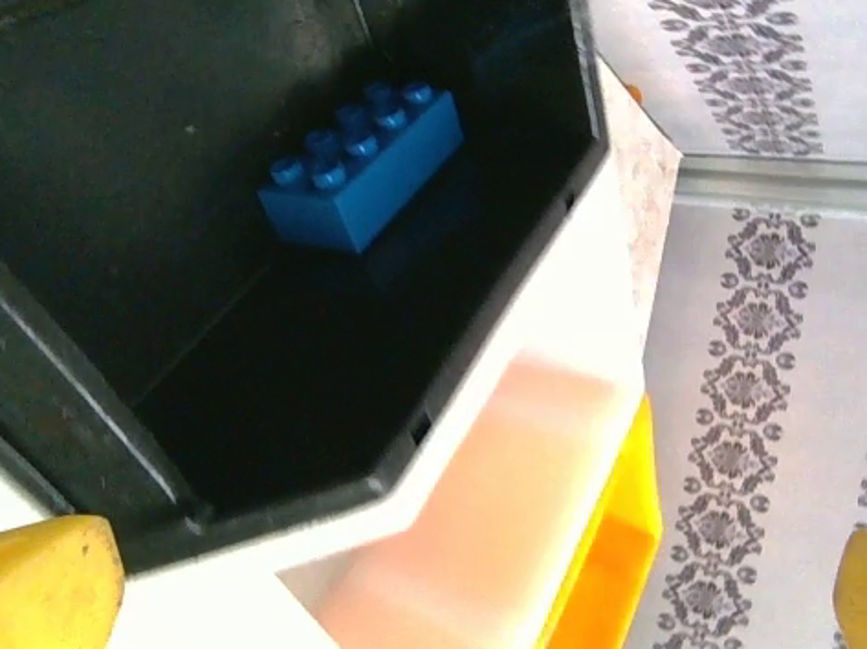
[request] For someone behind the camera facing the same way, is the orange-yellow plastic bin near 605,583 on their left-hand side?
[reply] no
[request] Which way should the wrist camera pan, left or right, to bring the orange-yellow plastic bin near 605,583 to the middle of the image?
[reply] right
